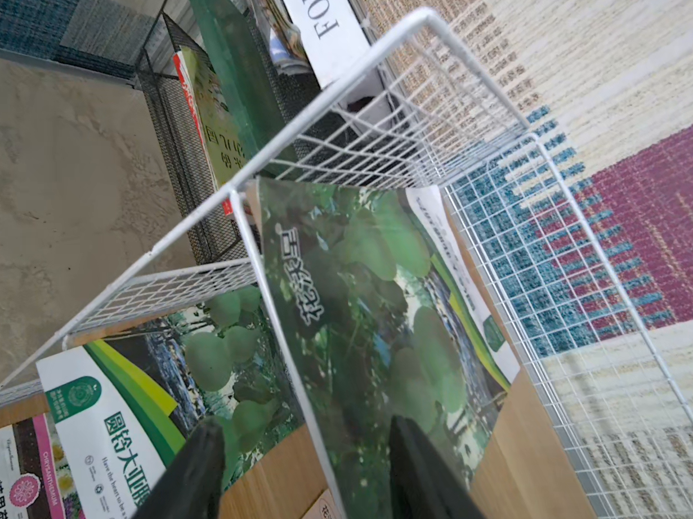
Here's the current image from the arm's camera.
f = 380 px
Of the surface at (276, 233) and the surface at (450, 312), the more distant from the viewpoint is the surface at (450, 312).
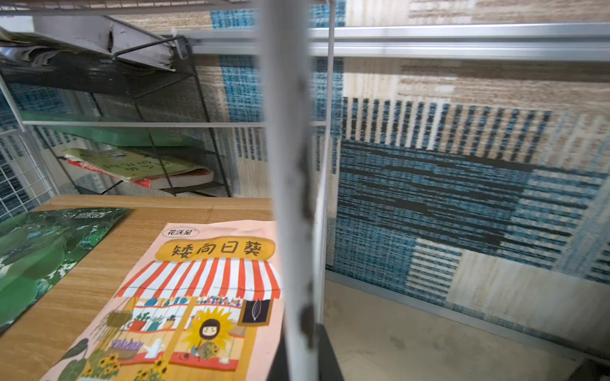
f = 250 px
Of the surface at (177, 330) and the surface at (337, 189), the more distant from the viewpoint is the surface at (337, 189).
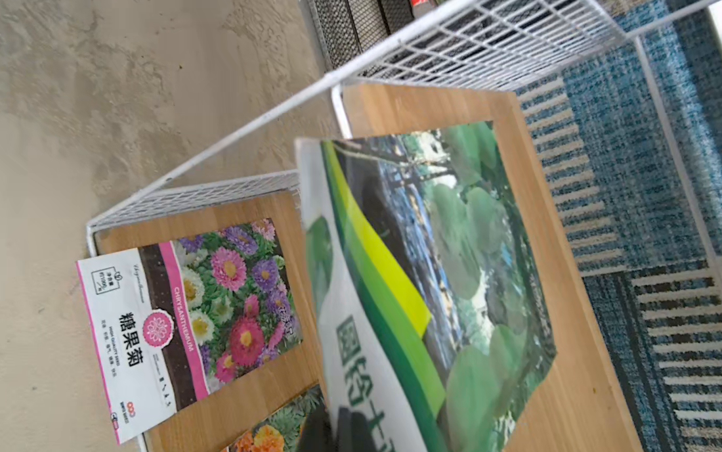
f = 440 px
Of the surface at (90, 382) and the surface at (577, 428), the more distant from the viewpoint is the surface at (90, 382).
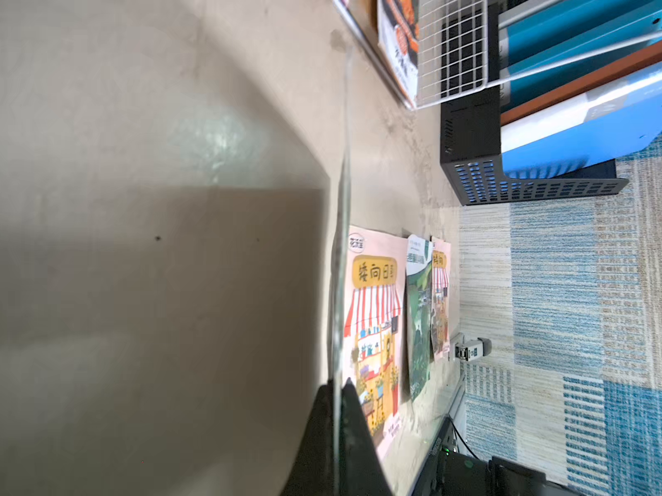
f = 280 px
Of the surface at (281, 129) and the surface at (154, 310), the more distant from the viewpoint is the surface at (281, 129).
